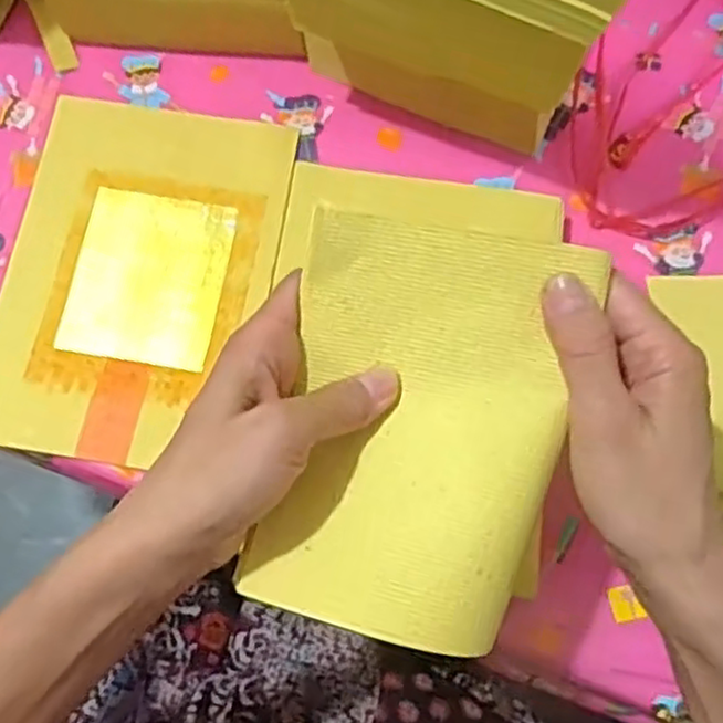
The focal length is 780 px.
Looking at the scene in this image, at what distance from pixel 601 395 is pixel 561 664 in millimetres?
208

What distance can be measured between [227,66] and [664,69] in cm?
29.0

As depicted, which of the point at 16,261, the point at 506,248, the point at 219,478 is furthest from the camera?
the point at 16,261

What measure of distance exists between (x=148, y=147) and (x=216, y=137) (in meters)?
0.043

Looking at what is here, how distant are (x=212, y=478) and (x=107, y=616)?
0.221ft

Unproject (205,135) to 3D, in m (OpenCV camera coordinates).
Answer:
(-0.101, -0.146, 0.498)

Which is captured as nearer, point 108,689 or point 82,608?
point 82,608

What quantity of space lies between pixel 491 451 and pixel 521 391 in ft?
0.084

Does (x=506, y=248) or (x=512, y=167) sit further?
(x=512, y=167)

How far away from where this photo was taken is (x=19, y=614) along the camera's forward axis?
0.279m

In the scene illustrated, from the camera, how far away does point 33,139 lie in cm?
49.4

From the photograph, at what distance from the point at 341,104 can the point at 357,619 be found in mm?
339

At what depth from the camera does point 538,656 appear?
428 mm

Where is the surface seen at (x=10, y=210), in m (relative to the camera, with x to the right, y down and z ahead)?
(-0.219, -0.094, 0.480)

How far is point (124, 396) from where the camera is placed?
44.8 cm

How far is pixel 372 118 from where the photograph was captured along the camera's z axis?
1.662 feet

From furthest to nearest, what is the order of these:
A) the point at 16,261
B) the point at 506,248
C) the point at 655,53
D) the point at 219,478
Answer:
the point at 655,53
the point at 16,261
the point at 506,248
the point at 219,478

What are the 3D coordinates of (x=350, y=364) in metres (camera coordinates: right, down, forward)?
(-0.004, 0.001, 0.318)

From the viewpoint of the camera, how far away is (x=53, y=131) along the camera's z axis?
1.617ft

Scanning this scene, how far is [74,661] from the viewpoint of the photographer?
28.7cm

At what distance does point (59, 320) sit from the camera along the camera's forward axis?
46.1 centimetres

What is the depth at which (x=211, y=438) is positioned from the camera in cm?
27.8

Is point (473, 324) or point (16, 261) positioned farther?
point (16, 261)
